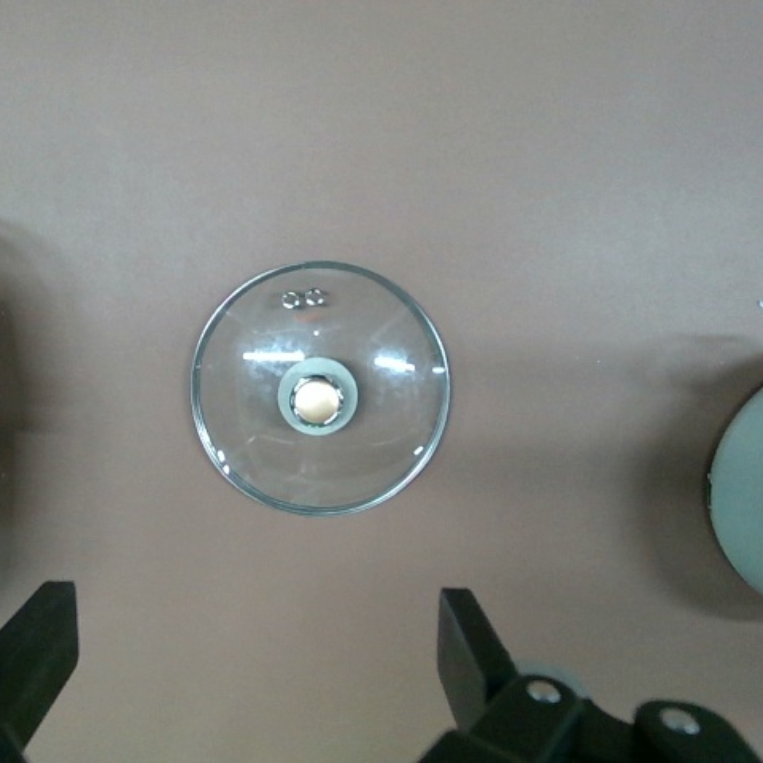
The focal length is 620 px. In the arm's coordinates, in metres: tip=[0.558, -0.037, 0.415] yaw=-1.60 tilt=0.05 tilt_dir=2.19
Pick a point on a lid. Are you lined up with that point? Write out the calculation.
Lid: pixel (321, 388)
Where the gripper would land: (303, 410)
Gap right in the picture ≈ 0.015 m
Gap up in the picture ≈ 0.019 m
Picture right, in the arm's axes = (cos(yaw), sin(yaw)) = (cos(-1.60), sin(-1.60)) = (-0.029, -1.000)
Picture up, in the arm's axes = (-sin(yaw), cos(yaw)) = (1.000, -0.029)
Move = gap right · picture right + gap up · picture up = 0.015 · (-0.029, -1.000) + 0.019 · (1.000, -0.029) = (0.019, -0.016) m
Target = tip + move = (0.558, -0.037) + (0.019, -0.016) = (0.577, -0.053) m
Length of the move = √(0.019² + (-0.016)²) = 0.025 m
Lined up (within 0.02 m)? 0.025 ≥ 0.02, so no
